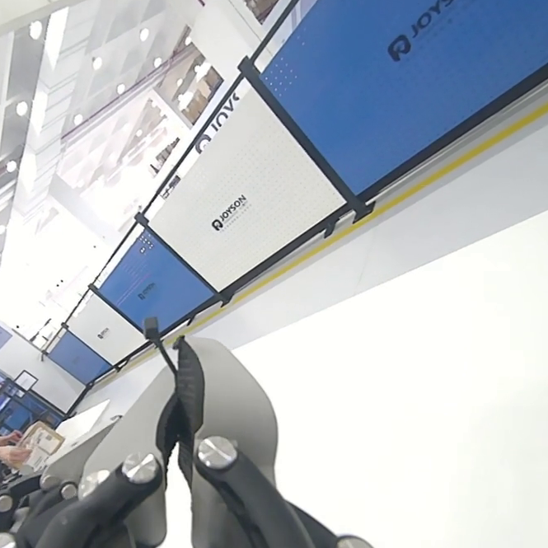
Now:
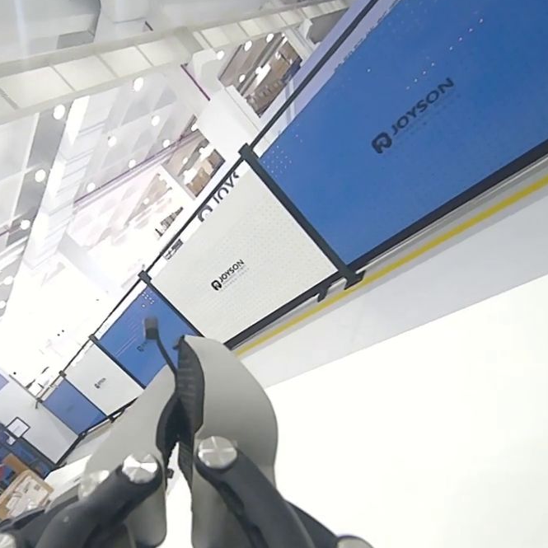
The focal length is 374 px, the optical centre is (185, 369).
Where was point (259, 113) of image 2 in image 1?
[261, 18]
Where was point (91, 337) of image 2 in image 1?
[91, 286]
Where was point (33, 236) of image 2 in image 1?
[21, 179]
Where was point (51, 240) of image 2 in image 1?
[41, 182]
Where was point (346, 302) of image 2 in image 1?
[354, 237]
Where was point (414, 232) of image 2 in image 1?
[431, 154]
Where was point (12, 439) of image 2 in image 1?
[21, 392]
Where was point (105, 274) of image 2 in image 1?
[100, 218]
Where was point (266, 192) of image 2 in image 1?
[269, 115]
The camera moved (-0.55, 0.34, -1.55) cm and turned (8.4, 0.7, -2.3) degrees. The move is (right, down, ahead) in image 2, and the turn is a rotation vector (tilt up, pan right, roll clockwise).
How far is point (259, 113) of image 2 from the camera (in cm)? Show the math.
Match in image 1: (261, 18)
Lens distortion: small
With the camera's turn undone = (261, 18) rotated by (-8.4, -0.7, 2.3) degrees = (259, 113)
Parallax in x = 259 − 259 = 0 px, too small to triangulate
Depth by eye ≈ 878.2 cm
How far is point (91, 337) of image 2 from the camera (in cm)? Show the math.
Match in image 1: (91, 286)
Lens distortion: small
With the camera's turn undone = (91, 286) rotated by (-8.4, -0.7, 2.3) degrees = (91, 338)
Parallax in y = 338 − 337 = 1 px, too small to triangulate
Depth by eye ≈ 393.4 cm
